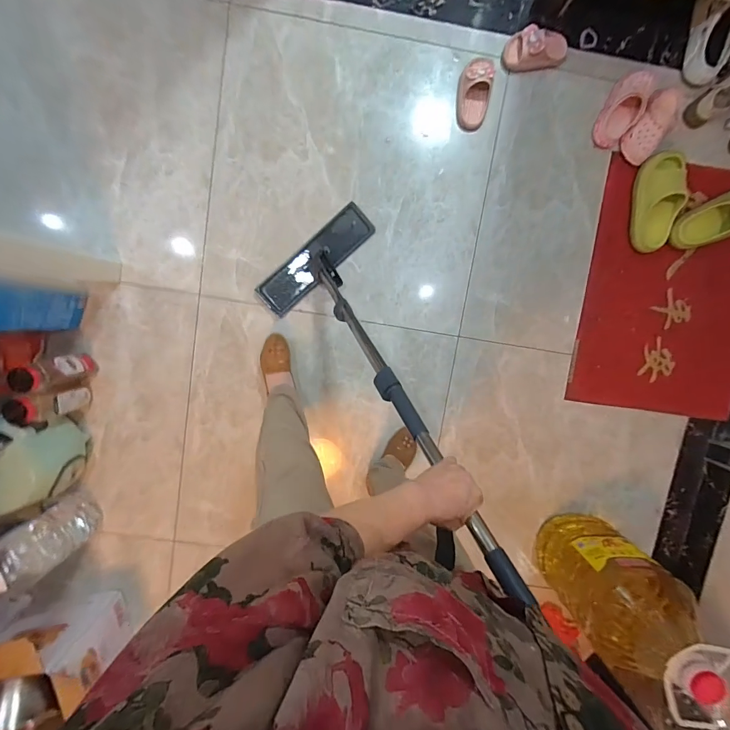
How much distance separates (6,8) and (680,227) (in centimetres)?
187.6

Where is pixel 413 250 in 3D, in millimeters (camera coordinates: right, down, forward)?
(143, -340, 1084)

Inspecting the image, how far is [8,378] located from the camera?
90.3 centimetres

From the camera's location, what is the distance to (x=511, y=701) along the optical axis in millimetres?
191

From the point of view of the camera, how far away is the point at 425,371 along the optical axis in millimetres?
1127

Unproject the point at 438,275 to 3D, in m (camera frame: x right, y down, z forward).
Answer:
(0.221, -0.271, 1.101)

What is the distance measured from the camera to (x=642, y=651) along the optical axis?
0.827m

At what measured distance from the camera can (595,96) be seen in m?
1.015

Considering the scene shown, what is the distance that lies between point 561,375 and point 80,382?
144.2cm

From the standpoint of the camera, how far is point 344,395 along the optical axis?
1.142m

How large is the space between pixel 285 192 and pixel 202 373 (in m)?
0.584

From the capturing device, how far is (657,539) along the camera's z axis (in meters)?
1.225

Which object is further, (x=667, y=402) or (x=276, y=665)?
(x=667, y=402)

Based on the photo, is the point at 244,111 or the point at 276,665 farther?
the point at 244,111

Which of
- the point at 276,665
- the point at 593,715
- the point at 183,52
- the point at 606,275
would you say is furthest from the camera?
the point at 606,275

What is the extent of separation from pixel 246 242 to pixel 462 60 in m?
0.774

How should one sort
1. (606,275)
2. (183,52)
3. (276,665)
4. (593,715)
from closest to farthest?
(276,665)
(593,715)
(183,52)
(606,275)

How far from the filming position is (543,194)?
1049mm

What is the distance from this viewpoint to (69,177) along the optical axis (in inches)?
39.46

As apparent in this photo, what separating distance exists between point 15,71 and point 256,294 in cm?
81.1

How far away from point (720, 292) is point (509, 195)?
27.88 inches

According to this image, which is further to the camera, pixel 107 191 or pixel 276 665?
pixel 107 191

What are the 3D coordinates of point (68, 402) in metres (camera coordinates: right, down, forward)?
(-0.807, 0.101, 0.992)
